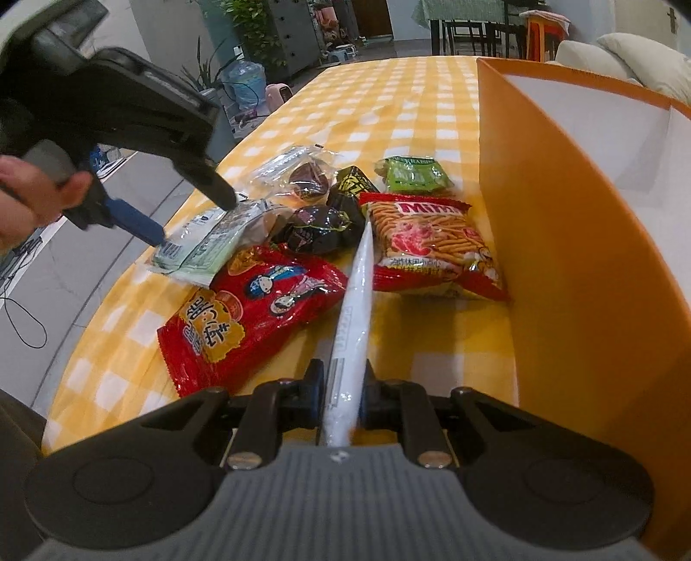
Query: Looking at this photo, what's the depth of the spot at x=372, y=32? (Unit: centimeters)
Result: approx. 399.9 cm
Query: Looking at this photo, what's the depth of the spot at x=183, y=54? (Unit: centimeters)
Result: approx. 157.9 cm
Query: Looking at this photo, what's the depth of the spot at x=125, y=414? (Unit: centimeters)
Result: approx. 17.1 cm
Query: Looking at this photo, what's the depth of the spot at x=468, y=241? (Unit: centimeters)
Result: approx. 17.3 cm
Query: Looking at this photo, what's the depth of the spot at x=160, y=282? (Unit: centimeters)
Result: approx. 25.6 cm
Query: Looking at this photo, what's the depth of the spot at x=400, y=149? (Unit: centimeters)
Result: approx. 32.5 cm
